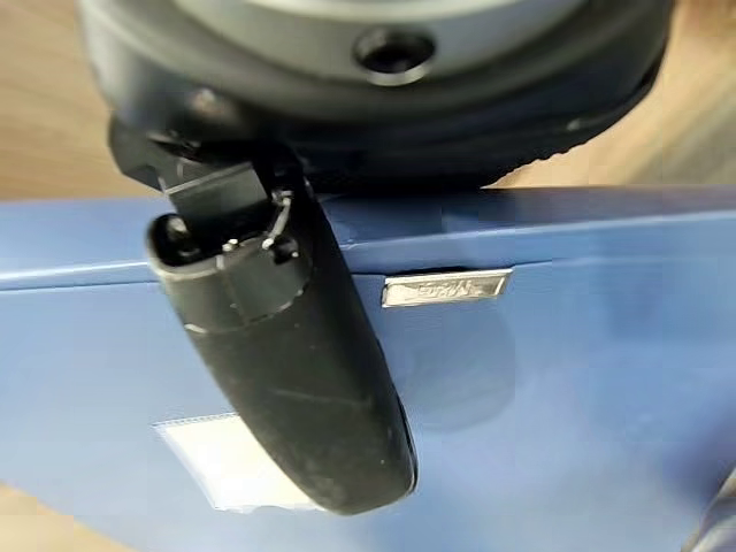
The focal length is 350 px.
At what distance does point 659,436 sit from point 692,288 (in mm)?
83

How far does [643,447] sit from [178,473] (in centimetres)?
19.7

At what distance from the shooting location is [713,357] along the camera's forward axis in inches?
4.59

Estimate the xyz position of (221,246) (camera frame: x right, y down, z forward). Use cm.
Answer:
(-2.6, -0.7, 6.3)

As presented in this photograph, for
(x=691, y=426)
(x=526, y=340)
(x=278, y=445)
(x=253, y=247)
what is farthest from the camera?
(x=691, y=426)

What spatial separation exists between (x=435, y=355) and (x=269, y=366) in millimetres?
54

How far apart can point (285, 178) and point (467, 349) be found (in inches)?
2.82

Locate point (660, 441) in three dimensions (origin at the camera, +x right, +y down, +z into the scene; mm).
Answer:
(123, 64, 146)

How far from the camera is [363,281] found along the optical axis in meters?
0.088

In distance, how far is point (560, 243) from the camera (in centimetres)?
8.2

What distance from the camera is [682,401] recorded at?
13.0cm

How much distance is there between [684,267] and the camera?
9.0cm

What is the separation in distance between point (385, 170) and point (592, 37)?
38 millimetres

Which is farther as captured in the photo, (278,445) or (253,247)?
(278,445)

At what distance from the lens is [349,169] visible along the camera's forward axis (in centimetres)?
6.9

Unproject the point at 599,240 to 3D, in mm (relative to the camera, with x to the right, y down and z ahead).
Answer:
(55, -11, 82)

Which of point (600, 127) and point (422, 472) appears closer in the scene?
point (600, 127)

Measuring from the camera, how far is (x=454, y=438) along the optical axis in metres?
0.136

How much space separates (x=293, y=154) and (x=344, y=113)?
0.014 metres

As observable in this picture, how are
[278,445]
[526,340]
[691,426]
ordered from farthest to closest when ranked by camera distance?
[691,426], [526,340], [278,445]

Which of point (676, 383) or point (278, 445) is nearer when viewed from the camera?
point (278, 445)

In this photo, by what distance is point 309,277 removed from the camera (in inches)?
2.54

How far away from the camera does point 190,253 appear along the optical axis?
0.208 feet
